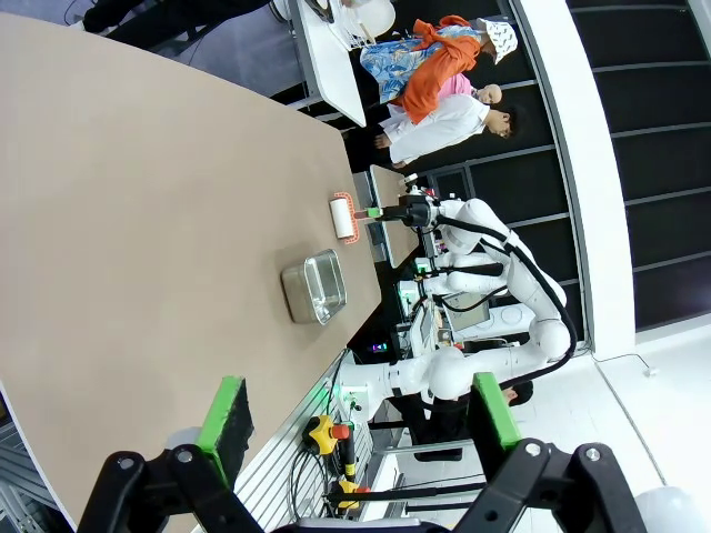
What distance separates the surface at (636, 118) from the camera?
Approximately 12.0 feet.
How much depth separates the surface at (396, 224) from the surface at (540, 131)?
Approximately 5.5 feet.
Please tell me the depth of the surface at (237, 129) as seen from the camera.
Approximately 2.2 feet.
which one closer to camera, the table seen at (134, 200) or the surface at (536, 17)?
The table seen at (134, 200).
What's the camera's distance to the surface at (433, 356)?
Approximately 3.9 feet.
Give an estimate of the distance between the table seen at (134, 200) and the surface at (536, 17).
Approximately 16.7 feet.
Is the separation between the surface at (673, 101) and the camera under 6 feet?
No.
